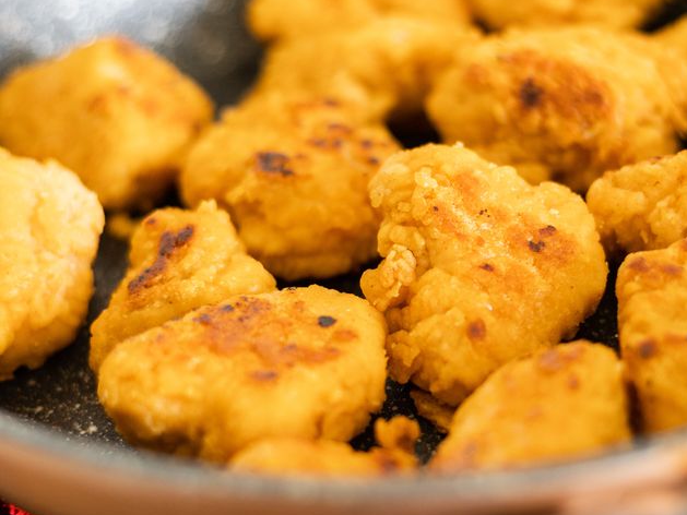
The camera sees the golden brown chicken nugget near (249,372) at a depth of 362 mm.
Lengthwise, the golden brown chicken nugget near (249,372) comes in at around 52 mm.
